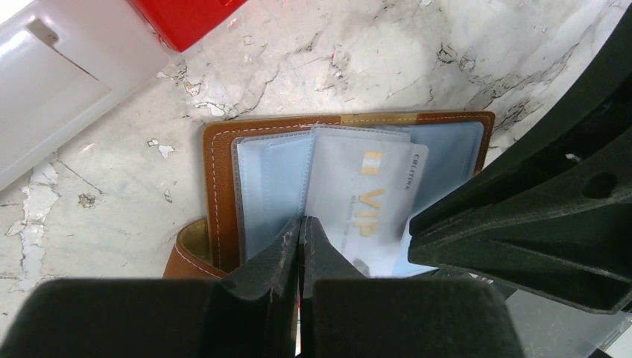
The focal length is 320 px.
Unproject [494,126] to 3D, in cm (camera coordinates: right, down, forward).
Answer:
(10.8, -3.5, 19.6)

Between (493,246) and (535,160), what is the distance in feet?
0.124

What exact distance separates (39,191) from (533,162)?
0.175 metres

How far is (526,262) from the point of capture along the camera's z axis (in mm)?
135

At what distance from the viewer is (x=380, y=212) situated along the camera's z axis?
159mm

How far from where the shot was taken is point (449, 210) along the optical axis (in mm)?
147

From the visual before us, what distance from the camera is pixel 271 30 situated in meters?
0.116

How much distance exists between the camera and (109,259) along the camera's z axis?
0.122m

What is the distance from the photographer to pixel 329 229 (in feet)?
0.503

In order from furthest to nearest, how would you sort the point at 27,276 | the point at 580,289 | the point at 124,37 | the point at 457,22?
1. the point at 457,22
2. the point at 580,289
3. the point at 27,276
4. the point at 124,37

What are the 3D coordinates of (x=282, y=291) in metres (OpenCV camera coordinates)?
(-0.008, 0.022, 0.066)

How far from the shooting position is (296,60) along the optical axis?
0.409 ft

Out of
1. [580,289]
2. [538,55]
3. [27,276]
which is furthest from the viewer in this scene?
[538,55]

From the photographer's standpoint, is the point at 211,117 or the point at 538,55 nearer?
the point at 211,117

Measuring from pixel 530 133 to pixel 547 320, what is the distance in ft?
1.231

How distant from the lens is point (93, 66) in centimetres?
6.3

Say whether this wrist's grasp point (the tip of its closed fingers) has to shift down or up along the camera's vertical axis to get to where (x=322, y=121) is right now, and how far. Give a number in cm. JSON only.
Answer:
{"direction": "up", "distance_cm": 4.5}

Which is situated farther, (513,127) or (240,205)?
(513,127)

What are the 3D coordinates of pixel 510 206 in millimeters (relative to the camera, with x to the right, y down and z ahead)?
(72, 9, 120)

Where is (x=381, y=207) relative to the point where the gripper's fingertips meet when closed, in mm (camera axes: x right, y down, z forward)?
(38, -7, 9)

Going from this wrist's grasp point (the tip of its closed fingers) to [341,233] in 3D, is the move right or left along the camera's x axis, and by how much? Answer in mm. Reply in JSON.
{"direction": "right", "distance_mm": 18}

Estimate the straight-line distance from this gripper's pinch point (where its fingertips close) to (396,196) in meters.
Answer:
0.048

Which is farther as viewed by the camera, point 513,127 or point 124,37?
point 513,127

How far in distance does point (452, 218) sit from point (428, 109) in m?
0.059

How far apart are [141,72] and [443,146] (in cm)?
14.1

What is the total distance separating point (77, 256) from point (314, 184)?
93mm

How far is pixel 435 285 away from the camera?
3.4cm
